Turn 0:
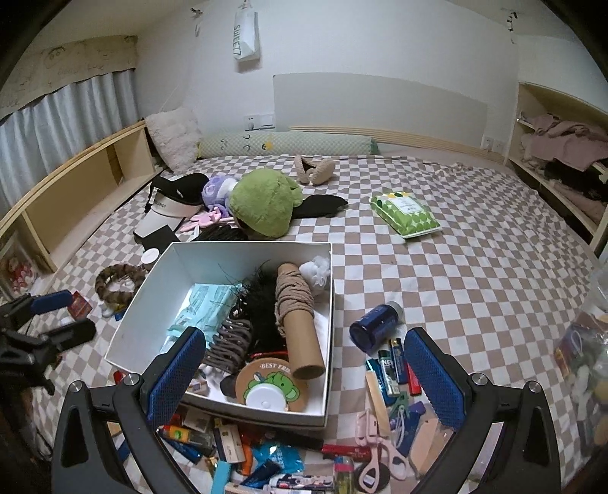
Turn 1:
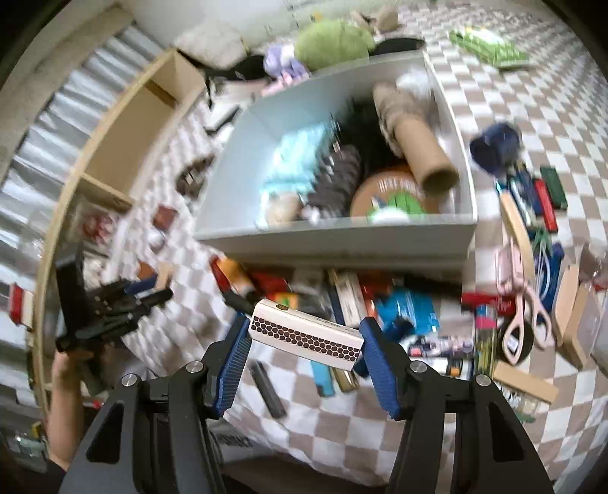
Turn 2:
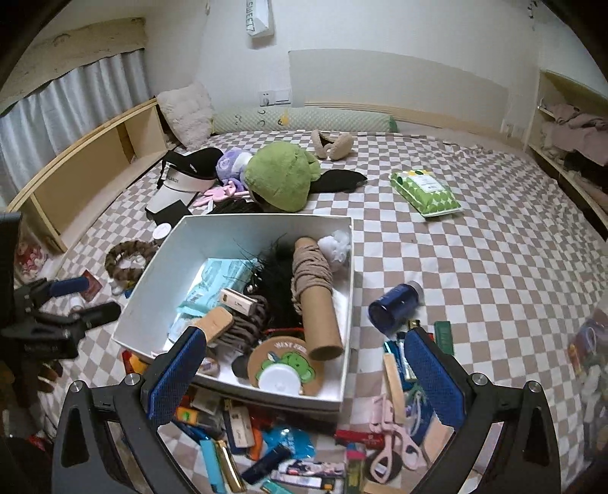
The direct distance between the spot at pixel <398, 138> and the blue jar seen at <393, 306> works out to 862 mm.
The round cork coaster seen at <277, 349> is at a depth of 281 mm.
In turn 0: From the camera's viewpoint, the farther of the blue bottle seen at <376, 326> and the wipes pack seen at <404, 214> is the wipes pack.
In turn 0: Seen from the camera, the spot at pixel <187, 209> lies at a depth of 660 mm.
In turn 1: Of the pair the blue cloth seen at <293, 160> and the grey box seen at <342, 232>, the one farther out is the blue cloth.
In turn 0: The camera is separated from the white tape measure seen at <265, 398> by 263 mm.
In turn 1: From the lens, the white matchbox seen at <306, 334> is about 110 mm away.
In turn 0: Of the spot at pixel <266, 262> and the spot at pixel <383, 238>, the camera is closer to the spot at pixel <266, 262>.
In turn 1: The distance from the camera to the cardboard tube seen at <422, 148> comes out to 187 mm.
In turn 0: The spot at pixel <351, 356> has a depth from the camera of 356 mm.
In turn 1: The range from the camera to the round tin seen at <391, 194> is 227 mm.
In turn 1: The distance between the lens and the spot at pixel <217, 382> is 71 mm.
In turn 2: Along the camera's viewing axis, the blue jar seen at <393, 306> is 327 mm out.
